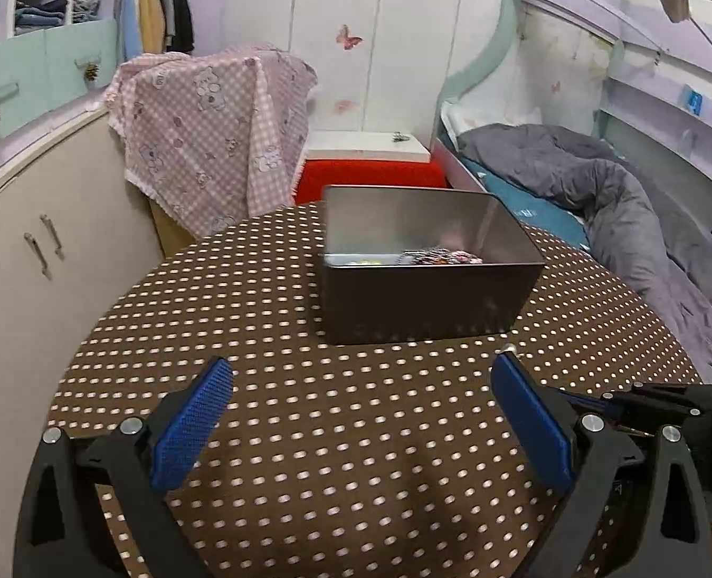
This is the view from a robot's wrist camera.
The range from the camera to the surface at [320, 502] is 13.8 centimeters.
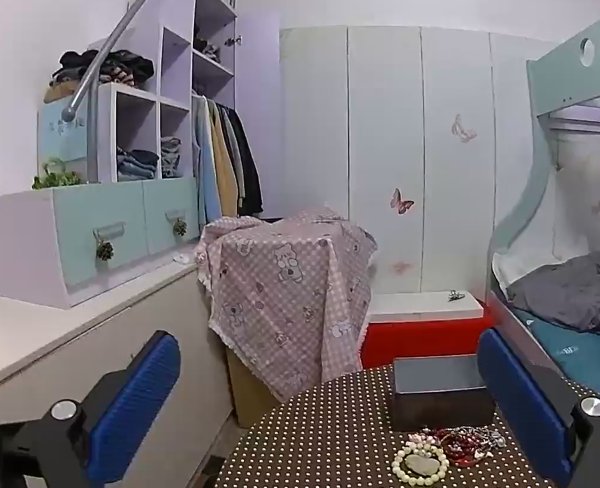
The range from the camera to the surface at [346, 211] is 189.8 centimeters.
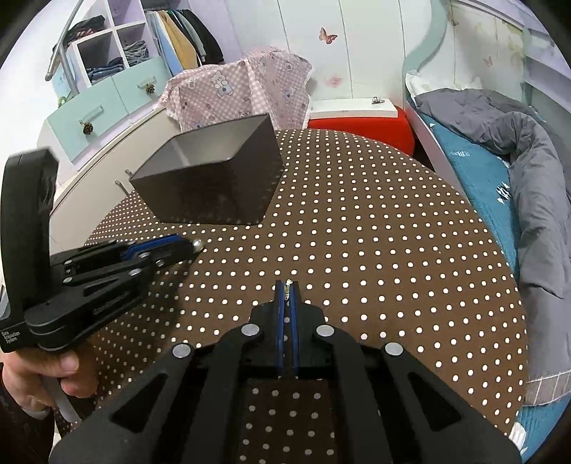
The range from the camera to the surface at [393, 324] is 11.2 centimeters.
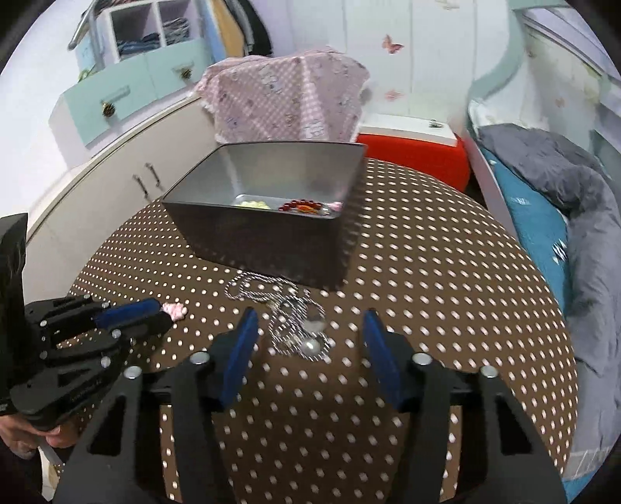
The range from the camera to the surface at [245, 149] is 20.4 centimeters.
